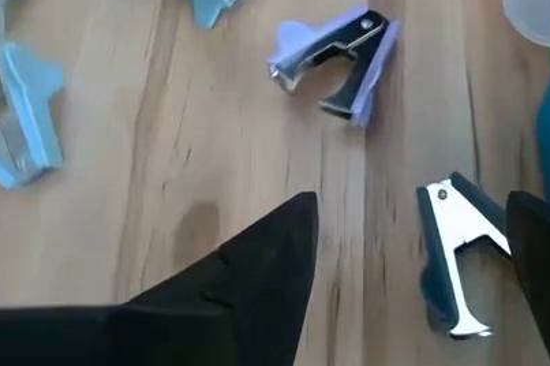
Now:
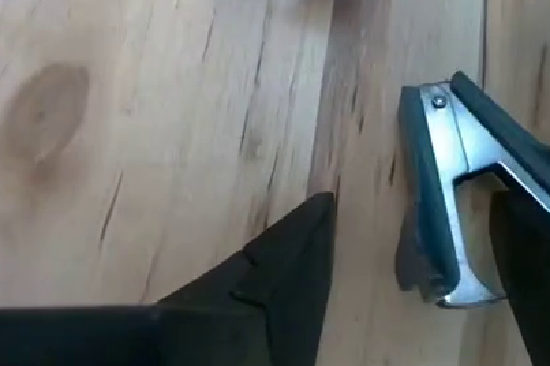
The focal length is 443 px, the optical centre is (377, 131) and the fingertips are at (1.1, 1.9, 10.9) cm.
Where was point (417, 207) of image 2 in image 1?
[428, 267]
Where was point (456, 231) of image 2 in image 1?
[456, 282]
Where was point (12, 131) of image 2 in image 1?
[180, 249]
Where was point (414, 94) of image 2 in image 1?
[423, 192]
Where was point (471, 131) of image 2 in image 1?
[467, 213]
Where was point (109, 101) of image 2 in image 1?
[232, 221]
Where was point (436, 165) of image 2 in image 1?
[440, 239]
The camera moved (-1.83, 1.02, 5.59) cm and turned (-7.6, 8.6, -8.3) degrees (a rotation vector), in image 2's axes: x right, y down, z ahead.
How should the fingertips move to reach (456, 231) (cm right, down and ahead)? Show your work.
Same point in image 1: (456, 282)
Lens distortion: small
Without the rotation = (456, 282) rotated by (7.6, -8.6, 8.3) degrees = (370, 222)
Disparity in x = 370 - 456 = -86 px
Pixels from centre = 370 - 377 = -7 px
Depth = (focal length * move right - pixels from centre * move ahead) / disparity = (443 * (-1.83) - (-7) * 5.59) / (-86) = (-810.69 - (-39.13)) / (-86) = -771.56 / (-86) = 9.0 cm
Right of the camera = (x - centre x) * depth / focal length = (456 - 377) * 9.0 / 443 = 1.6 cm
Down from the camera = (y - centre y) * depth / focal length = (231 - 131) * 9.0 / 443 = 2.0 cm
From the fingertips = (right, down, depth) - fingertips = (1.6, 2.0, 9.0) - (1.1, 1.9, 10.9) = (0.5, 0.1, -1.9) cm
Between the fingers? yes
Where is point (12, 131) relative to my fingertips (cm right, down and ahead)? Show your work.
Same point in image 1: (180, 249)
Lens distortion: small
Without the rotation = (180, 249) rotated by (7.6, -8.6, 8.3) degrees = (88, 159)
Disparity in x = 88 - 12 = 76 px
Pixels from centre = 88 - 377 = -289 px
Depth = (focal length * move right - pixels from centre * move ahead) / disparity = (443 * (-1.83) - (-289) * 5.59) / 76 = (-810.69 - (-1615.51)) / 76 = 804.82 / 76 = 10.6 cm
Right of the camera ≈ -8.9 cm
Down from the camera ≈ 0.0 cm
From the fingertips = (right, down, depth) - fingertips = (-8.9, 0.0, 10.6) - (1.1, 1.9, 10.9) = (-10.0, -1.9, -0.3) cm
Between the fingers? no
